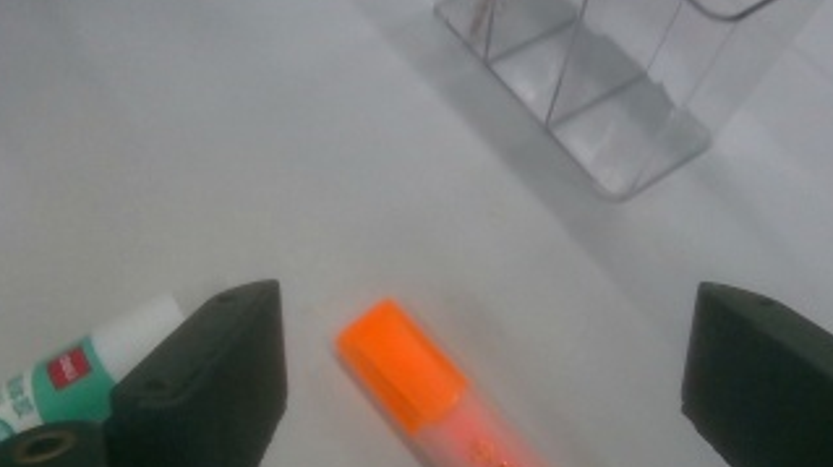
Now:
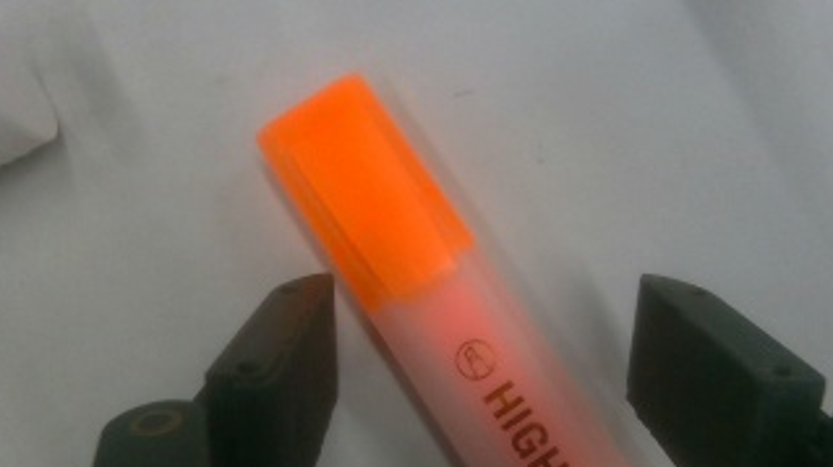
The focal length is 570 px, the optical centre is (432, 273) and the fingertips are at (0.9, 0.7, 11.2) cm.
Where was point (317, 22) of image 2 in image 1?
[359, 271]
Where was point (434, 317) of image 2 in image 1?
[452, 429]
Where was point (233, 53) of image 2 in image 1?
[312, 294]
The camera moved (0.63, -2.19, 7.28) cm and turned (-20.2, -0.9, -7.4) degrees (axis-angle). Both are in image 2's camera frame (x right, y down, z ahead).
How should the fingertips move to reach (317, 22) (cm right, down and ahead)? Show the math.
In image 1: (359, 271)
Lens distortion: small
With the camera's turn undone = (359, 271) rotated by (20.2, 0.9, 7.4) degrees = (378, 52)
Disparity in x = 378 - 317 = 61 px
Pixels from centre = 378 - 432 = -54 px
Depth = (focal length · move right - pixels from centre · move ahead) / disparity = (570 · 0.63 - (-54) · 7.28) / 61 = (359.1 - (-393.12)) / 61 = 752.22 / 61 = 12.3 cm
Right of the camera = (x - centre x) · depth / focal length = (317 - 432) · 12.3 / 570 = -2.5 cm
Down from the camera = (y - centre y) · depth / focal length = (22 - 273) · 12.3 / 570 = -5.4 cm
From the fingertips = (right, down, depth) - fingertips = (-2.5, -5.4, 12.3) - (0.9, 0.7, 11.2) = (-3.4, -6.1, 1.1) cm
Between the fingers? no
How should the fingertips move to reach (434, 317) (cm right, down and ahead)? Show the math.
In image 1: (452, 429)
Lens distortion: small
With the camera's turn undone = (452, 429) rotated by (20.2, 0.9, 7.4) degrees = (453, 227)
Disparity in y = 227 - 317 = -90 px
Pixels from centre = 227 - 273 = -46 px
Depth = (focal length · move down - pixels from centre · move ahead) / disparity = (570 · (-2.19) - (-46) · 7.28) / (-90) = (-1248.3 - (-334.88)) / (-90) = -913.42 / (-90) = 10.1 cm
Right of the camera = (x - centre x) · depth / focal length = (434 - 432) · 10.1 / 570 = 0.0 cm
Down from the camera = (y - centre y) · depth / focal length = (317 - 273) · 10.1 / 570 = 0.8 cm
From the fingertips = (right, down, depth) - fingertips = (0.0, 0.8, 10.1) - (0.9, 0.7, 11.2) = (-0.9, 0.1, -1.1) cm
Between the fingers? yes
